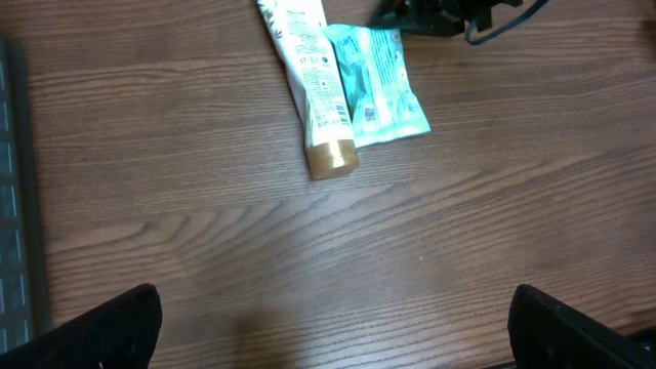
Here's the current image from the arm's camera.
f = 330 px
aligned with the green packet at <387, 116> within 4 cm? Answer yes or no.
no
Robot, how far forward along the approach axis is the tube at <294, 16> from your fingertips (centimeters)? Use a full sentence.
In the gripper's forward direction, the gap from the tips to the tube at <294, 16> measures 30.1 cm.
how far forward along the approach axis is the green packet at <387, 116> relative to the finger tips
Give it in centimeters. Use a full sentence.
The gripper's remaining advance to be level with the green packet at <387, 116> is 27.0 cm.
Left or right: which way must the jaws travel to line up with the tube at <294, 16>? Use a full sentence.
In this image, the tube at <294, 16> sits on the gripper's left.
